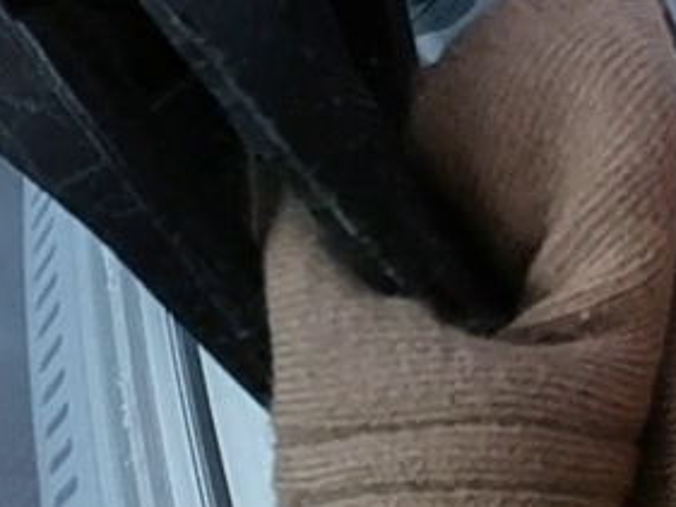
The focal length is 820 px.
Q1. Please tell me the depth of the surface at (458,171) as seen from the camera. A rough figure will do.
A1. 3 in

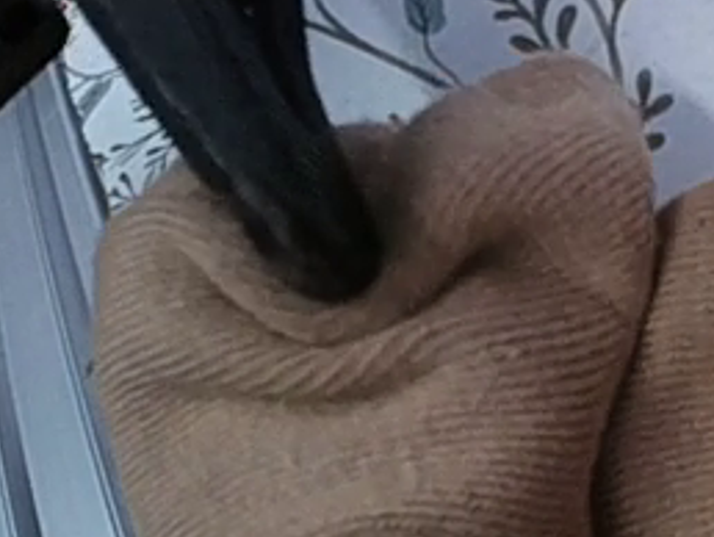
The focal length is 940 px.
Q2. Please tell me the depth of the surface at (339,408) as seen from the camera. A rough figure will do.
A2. 3 in

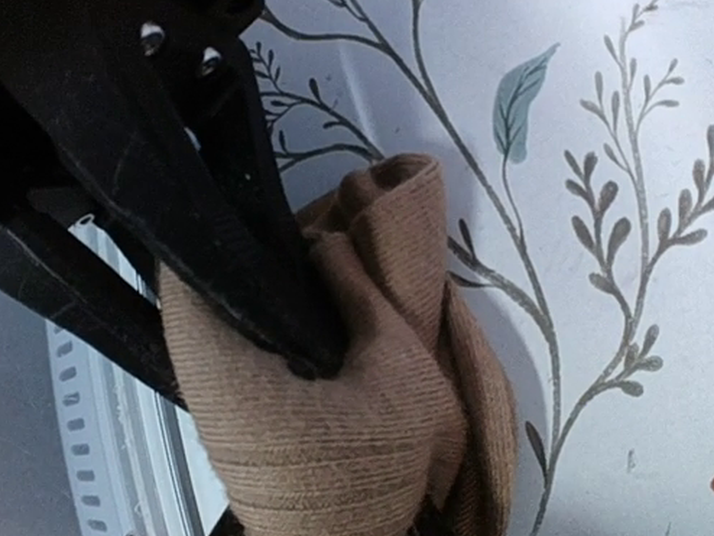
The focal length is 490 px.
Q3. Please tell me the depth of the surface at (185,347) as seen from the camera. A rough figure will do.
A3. 3 in

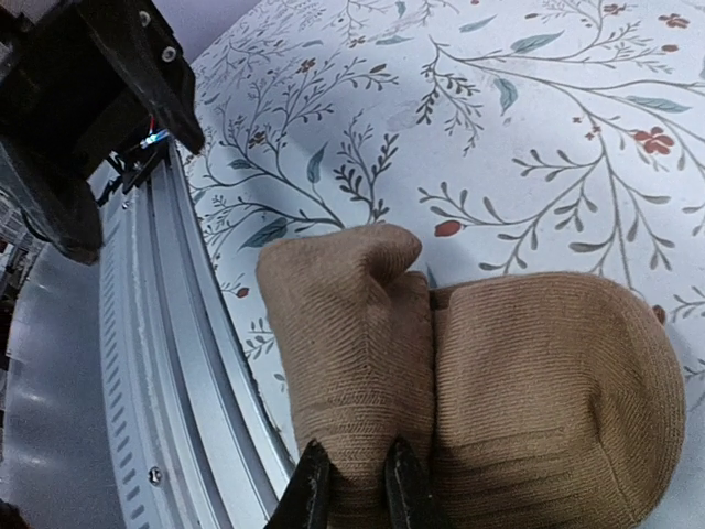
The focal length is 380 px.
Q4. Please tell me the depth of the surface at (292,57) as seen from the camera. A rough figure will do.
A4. 11 in

